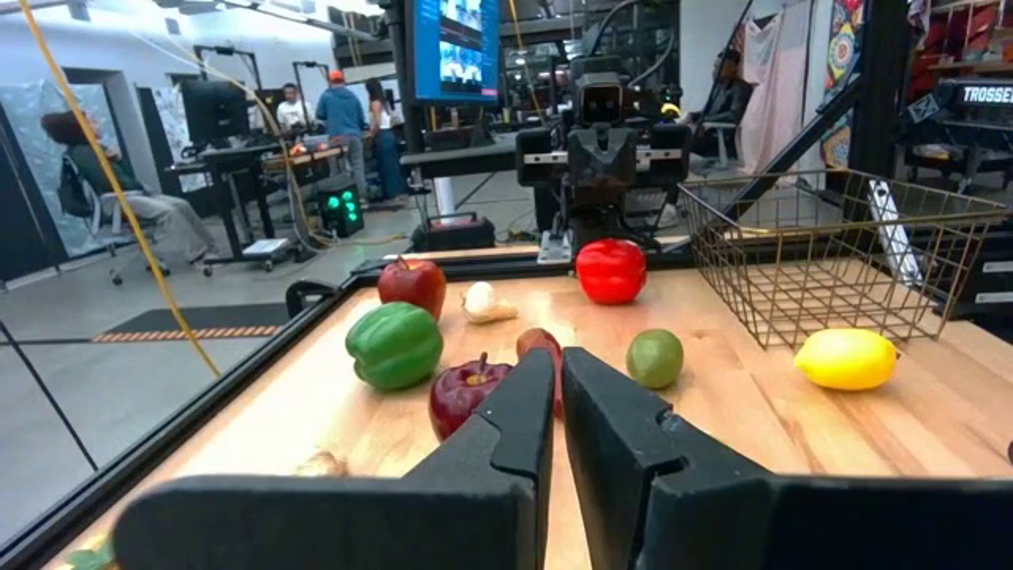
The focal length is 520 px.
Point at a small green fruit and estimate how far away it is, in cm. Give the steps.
Position in the image: (652, 355)
Endpoints: (627, 359), (682, 359)
Apparent span = 682 - 627 = 55 px
Real span ≈ 4.7 cm
Distance = focal length × real span / apparent span = 520 × 4.7 / 55 = 44.4 cm
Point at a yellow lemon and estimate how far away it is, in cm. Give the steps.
Position in the image: (846, 358)
Endpoints: (846, 330), (846, 388)
Apparent span = 388 - 330 = 58 px
Real span ≈ 4.7 cm
Distance = focal length × real span / apparent span = 520 × 4.7 / 58 = 42.1 cm
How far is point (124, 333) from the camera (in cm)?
304.6
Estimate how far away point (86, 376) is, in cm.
253.9
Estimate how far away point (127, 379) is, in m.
2.478
